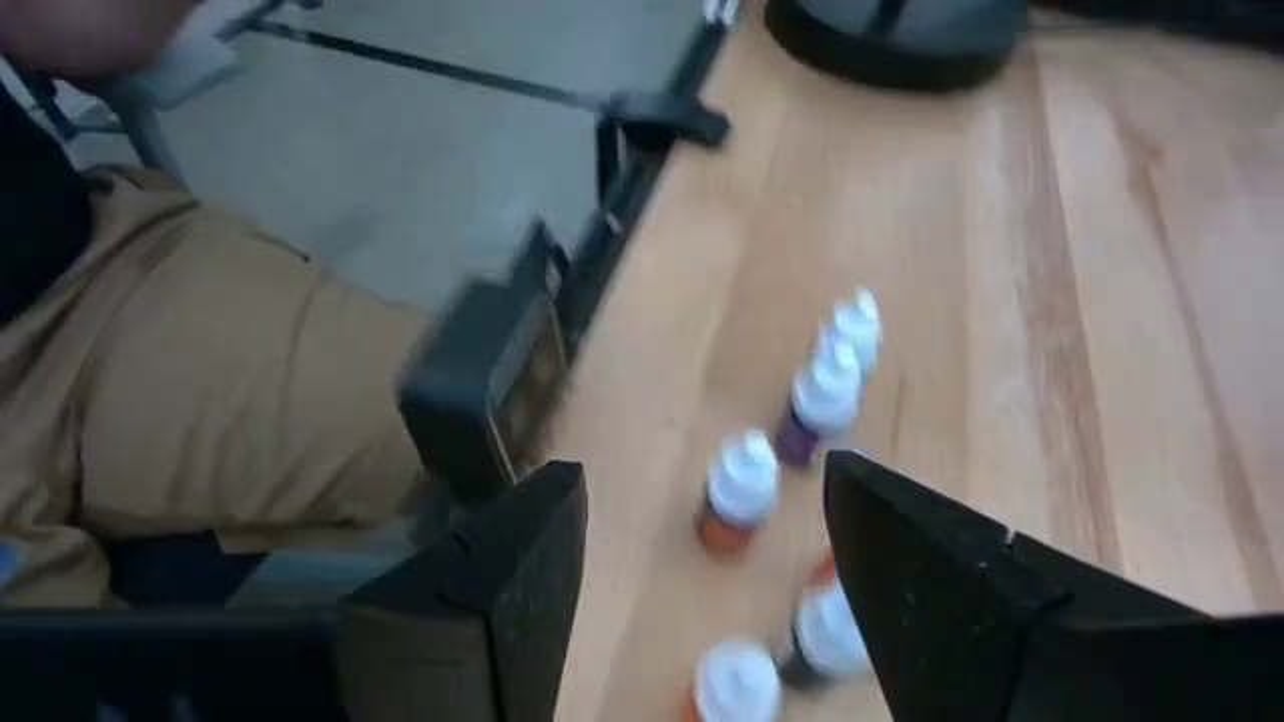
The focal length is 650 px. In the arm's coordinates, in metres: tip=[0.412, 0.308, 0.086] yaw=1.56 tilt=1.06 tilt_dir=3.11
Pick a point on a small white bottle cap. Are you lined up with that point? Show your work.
Small white bottle cap: pixel (737, 680)
Where the gripper would land if lowered vertically: (675, 639)
Gap right in the image ≈ 0.009 m
Gap up in the image ≈ -0.021 m
Image right, in the arm's axes = (cos(yaw), sin(yaw)) = (cos(1.56), sin(1.56)) = (0.011, 1.000)
Image up, in the arm's axes = (-sin(yaw), cos(yaw)) = (-1.000, 0.011)
Move = gap right × image right + gap up × image up = 0.009 × (0.011, 1.000) + (-0.021) × (-1.000, 0.011) = (0.021, 0.009) m
Goal = tip + move = (0.412, 0.308) + (0.021, 0.009) = (0.433, 0.317) m
Length of the move = √(0.021² + 0.009²) = 0.023 m
Lined up (within 0.02 m)? 0.023 ≥ 0.02, so no
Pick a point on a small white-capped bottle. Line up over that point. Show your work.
Small white-capped bottle: pixel (817, 420)
Where the gripper would land if lowered vertically: (675, 639)
Gap right in the image ≈ 0.041 m
Gap up in the image ≈ 0.053 m
Image right, in the arm's axes = (cos(yaw), sin(yaw)) = (cos(1.56), sin(1.56)) = (0.011, 1.000)
Image up, in the arm's axes = (-sin(yaw), cos(yaw)) = (-1.000, 0.011)
Move = gap right × image right + gap up × image up = 0.041 × (0.011, 1.000) + 0.053 × (-1.000, 0.011) = (-0.053, 0.042) m
Goal = tip + move = (0.412, 0.308) + (-0.053, 0.042) = (0.359, 0.350) m
Length of the move = √((-0.053)² + 0.042²) = 0.068 m
Lined up already (within 0.02 m)? 0.068 ≥ 0.02, so no
